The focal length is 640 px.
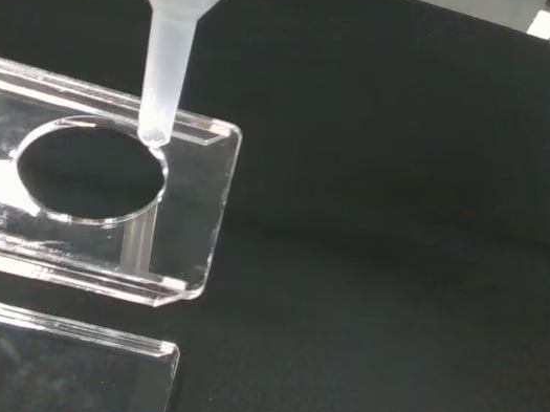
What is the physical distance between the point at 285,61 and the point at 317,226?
0.198 metres

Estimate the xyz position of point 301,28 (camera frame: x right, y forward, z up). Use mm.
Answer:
(26, 637, 178)

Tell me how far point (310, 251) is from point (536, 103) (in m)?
0.346

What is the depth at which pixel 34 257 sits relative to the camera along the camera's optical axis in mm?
181

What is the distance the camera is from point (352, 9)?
68.7 centimetres

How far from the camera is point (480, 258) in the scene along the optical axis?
49.0cm

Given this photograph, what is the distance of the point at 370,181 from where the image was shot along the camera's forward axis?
51.5cm

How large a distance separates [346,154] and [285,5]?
0.214 metres

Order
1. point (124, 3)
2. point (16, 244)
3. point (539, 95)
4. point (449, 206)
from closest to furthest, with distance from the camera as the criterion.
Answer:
point (16, 244) → point (449, 206) → point (124, 3) → point (539, 95)

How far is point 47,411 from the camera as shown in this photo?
0.335 metres

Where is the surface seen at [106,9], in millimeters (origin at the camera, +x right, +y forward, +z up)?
(-151, 574, 176)

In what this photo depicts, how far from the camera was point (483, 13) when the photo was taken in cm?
117.8

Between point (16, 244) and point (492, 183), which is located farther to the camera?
point (492, 183)

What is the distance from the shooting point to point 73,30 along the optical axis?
544mm

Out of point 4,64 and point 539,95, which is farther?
point 539,95

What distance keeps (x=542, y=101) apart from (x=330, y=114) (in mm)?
251

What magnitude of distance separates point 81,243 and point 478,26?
656mm

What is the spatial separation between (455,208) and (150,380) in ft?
0.934

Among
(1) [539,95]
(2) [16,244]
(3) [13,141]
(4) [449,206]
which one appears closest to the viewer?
(2) [16,244]

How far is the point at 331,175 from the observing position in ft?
1.667

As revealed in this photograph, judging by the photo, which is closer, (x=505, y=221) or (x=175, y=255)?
(x=175, y=255)

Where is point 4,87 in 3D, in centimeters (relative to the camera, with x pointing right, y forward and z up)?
(-9.2, 21.8, 4.0)

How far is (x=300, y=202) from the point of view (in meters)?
0.480
